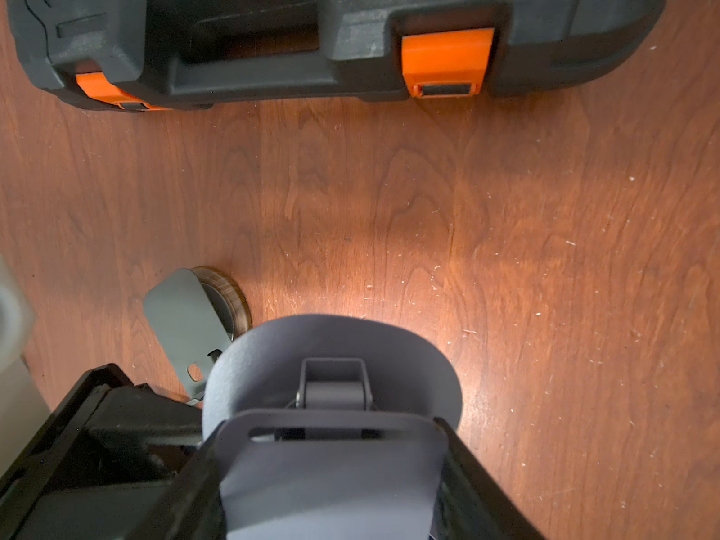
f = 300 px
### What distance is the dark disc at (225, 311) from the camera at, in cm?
Looking through the camera, the dark disc at (225, 311) is about 24.7 cm away.

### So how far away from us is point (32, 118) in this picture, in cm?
The camera is separated from point (32, 118) by 29.0 cm.

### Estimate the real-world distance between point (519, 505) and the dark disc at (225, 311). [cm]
The Euclidean distance from point (519, 505) to the dark disc at (225, 311) measures 25.3 cm.

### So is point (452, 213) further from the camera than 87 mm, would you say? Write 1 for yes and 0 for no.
1

